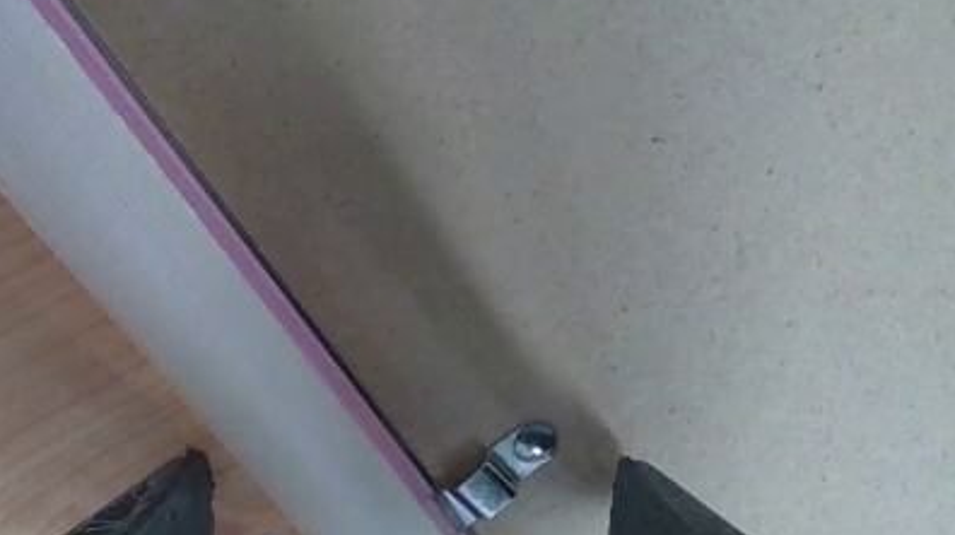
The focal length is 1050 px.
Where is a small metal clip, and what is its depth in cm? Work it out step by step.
Location: (478, 497)
Edge pixels: (454, 519), (550, 427)
Span in pixels = sqrt((550 - 454)^2 + (519 - 427)^2) = 133 px
Real span ≈ 1.9 cm
Distance from the camera = focal length * real span / span in pixels = 1050 * 1.9 / 133 = 15.0 cm
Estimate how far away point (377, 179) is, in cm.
12.8
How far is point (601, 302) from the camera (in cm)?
14.2
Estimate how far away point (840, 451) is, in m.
0.16
